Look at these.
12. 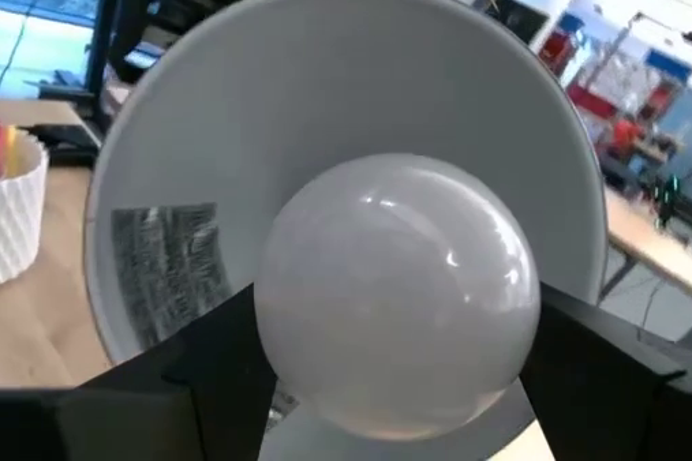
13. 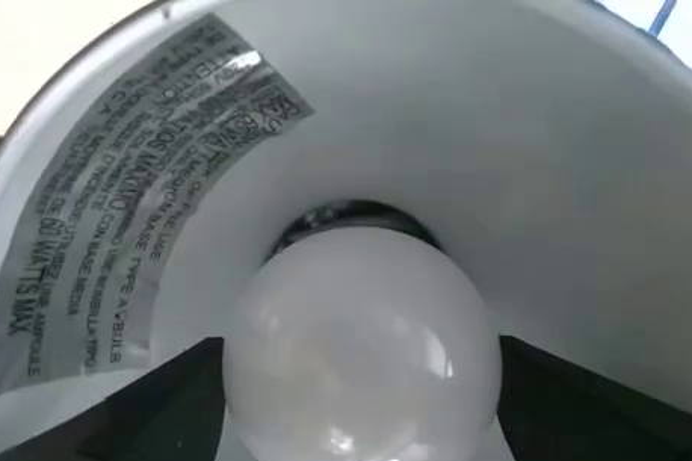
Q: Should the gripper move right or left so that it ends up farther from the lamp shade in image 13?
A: right
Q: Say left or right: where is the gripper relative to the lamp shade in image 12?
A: right
